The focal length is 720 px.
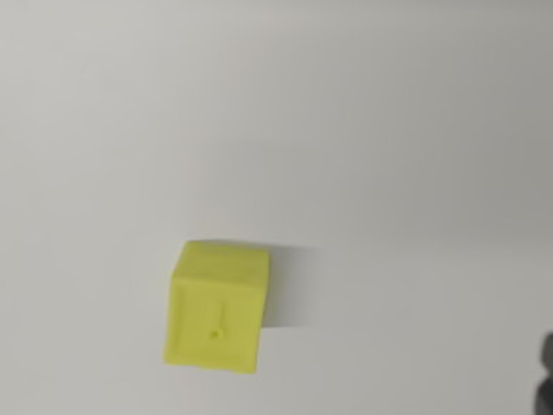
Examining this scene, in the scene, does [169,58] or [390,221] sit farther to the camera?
[390,221]

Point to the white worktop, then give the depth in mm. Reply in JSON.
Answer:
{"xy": [223, 27], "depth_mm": 409}

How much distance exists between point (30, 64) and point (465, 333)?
1.038ft

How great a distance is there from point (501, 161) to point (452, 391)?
0.157 metres

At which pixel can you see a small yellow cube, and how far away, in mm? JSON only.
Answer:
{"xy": [215, 304], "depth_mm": 412}

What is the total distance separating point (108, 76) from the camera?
0.420 m

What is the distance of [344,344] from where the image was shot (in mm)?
475

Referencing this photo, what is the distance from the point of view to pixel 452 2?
0.402m

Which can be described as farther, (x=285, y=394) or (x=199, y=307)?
(x=285, y=394)

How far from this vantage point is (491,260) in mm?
453

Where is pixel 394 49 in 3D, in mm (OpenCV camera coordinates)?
(68, -91, 411)

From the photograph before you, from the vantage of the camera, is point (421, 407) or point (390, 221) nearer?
point (390, 221)

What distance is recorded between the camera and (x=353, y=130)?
0.428m

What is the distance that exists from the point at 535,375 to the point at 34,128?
0.352 m

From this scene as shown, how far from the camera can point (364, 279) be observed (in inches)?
18.10

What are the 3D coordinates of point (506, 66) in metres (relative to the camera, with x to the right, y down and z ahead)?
(0.132, -0.082, 0.413)

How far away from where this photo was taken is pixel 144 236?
0.454 m

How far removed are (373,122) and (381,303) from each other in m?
0.118

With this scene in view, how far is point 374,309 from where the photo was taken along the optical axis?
0.466 m
